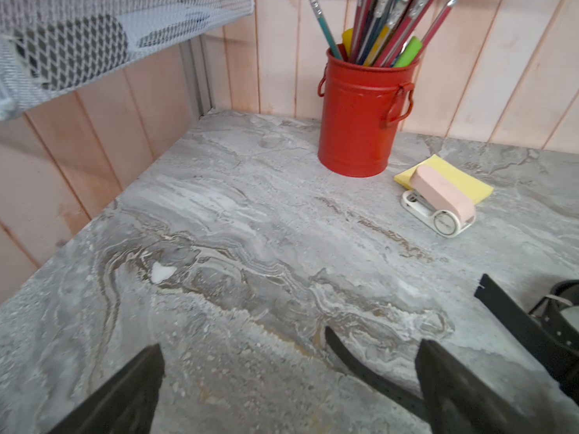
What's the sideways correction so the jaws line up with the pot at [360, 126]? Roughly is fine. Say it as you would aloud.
Right seventy-two millimetres
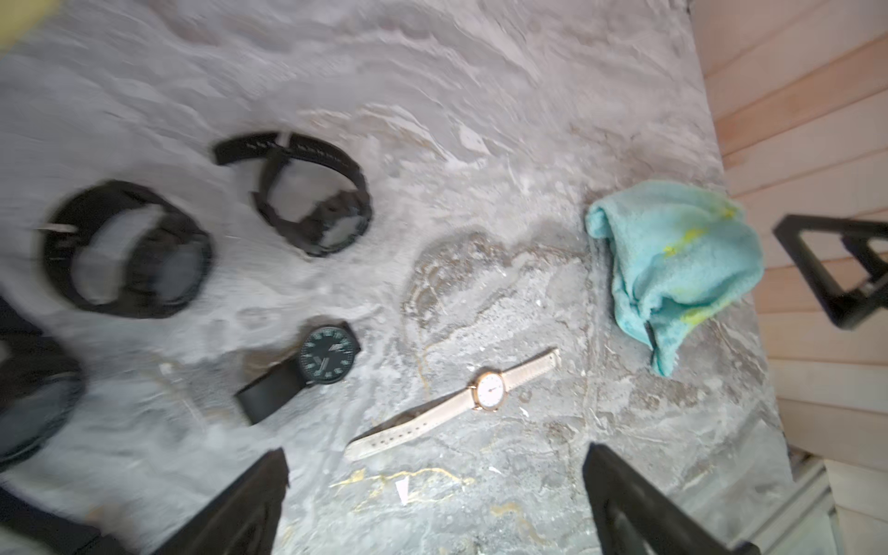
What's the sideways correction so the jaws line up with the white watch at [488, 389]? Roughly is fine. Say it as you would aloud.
Right forty-seven millimetres
